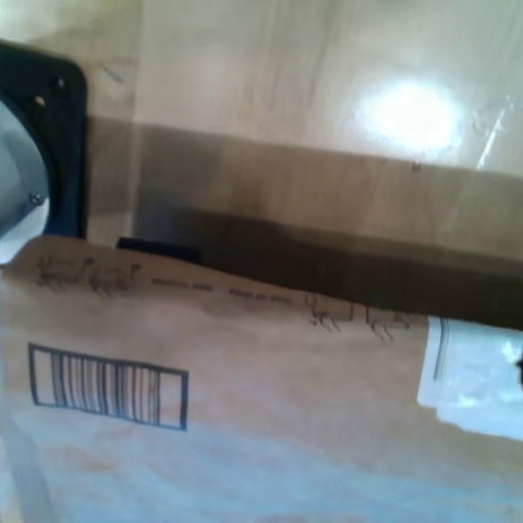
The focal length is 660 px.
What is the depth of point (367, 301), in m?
0.375
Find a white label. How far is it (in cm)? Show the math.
Position in the image: (478, 376)
Endpoints: (483, 434), (501, 328)
Apparent span = √((501 - 483)² + (434 - 328)²) = 108 px
Real span ≈ 4.6 cm
Depth = focal length · real span / apparent span = 660 · 4.6 / 108 = 28.1 cm
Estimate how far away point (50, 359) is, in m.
0.306
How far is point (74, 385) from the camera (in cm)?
30.9
